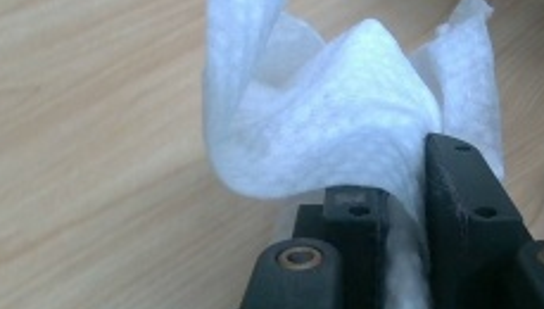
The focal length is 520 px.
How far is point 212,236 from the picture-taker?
157mm

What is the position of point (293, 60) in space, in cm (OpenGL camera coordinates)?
(0.5, 1.8, -10.2)

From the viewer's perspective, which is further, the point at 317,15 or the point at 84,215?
the point at 317,15

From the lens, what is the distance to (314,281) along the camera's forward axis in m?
0.07

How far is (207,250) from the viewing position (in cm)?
15.4

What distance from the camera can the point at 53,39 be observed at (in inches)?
8.58

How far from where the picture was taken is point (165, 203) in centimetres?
16.6

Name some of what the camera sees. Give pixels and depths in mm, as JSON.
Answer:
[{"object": "crumpled white wipe", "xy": [348, 115], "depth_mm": 91}]

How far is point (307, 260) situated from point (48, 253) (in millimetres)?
112

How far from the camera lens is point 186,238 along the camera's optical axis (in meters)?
0.16

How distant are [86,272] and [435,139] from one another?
0.356 ft

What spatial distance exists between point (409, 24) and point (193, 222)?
0.402 feet

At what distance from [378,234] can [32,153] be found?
0.466 ft

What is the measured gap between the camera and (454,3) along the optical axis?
22.1 cm

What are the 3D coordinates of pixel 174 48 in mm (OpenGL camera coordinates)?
(-37, 41, -211)

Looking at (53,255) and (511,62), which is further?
(511,62)

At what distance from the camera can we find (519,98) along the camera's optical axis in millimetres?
183
